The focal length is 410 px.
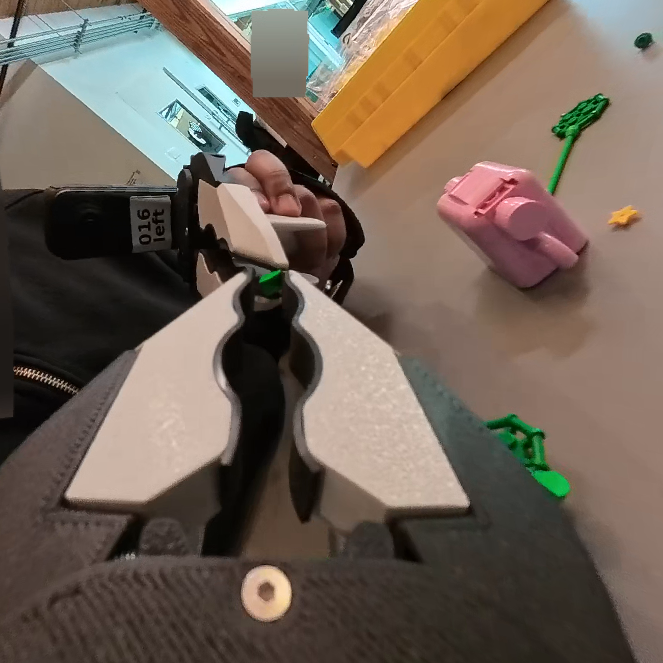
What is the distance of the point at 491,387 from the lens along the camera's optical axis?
190 millimetres

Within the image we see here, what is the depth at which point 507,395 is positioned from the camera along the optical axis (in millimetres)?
182

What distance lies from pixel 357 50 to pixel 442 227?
1.554 feet

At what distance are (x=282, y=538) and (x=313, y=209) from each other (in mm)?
189

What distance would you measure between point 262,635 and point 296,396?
0.894 feet

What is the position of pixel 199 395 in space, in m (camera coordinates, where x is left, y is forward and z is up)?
(0.027, 0.081, -0.013)

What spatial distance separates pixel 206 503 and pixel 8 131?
16.110ft

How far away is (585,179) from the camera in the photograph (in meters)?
0.232

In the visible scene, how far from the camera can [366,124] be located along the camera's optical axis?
540mm

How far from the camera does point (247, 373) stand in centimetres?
33.7

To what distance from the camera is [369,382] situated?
0.293 feet

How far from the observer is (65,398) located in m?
0.235

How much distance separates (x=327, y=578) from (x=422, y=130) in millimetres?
539

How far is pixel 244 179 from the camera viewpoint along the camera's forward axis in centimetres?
22.8

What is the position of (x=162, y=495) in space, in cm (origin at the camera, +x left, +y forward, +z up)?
(2.7, 6.3, -2.6)

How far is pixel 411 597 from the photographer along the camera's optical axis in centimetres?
5.3

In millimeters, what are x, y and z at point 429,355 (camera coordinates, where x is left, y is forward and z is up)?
(-51, 233, -13)
